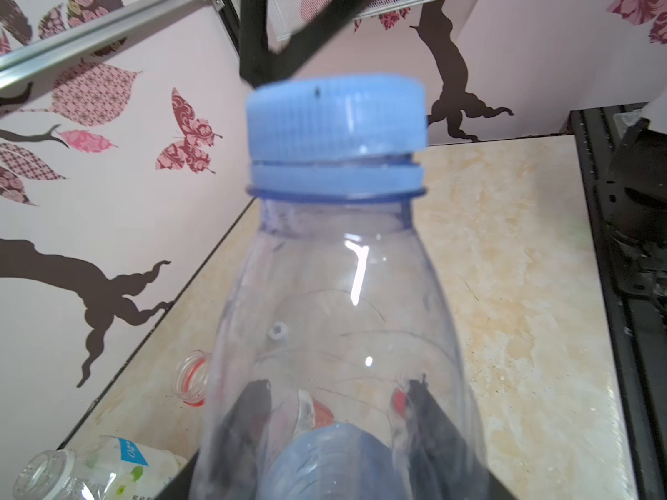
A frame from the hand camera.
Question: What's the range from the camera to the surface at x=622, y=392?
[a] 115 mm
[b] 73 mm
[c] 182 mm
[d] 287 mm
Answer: [d]

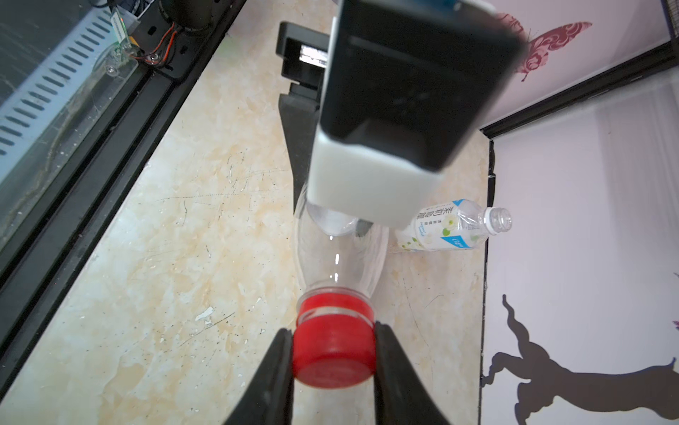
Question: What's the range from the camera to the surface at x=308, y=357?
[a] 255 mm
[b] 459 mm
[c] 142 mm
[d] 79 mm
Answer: [d]

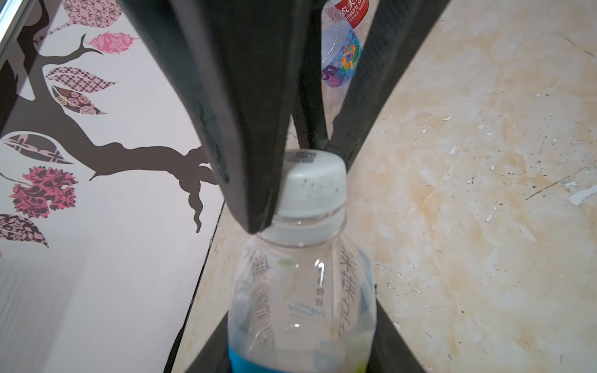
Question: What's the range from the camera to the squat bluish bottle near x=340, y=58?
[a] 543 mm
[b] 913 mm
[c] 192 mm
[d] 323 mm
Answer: [d]

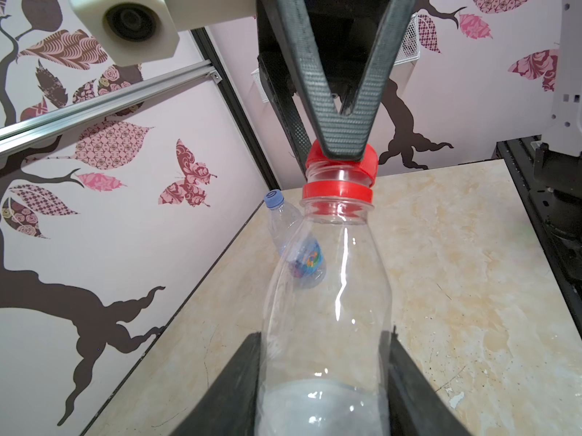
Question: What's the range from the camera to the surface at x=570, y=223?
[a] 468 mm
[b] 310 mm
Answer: [b]

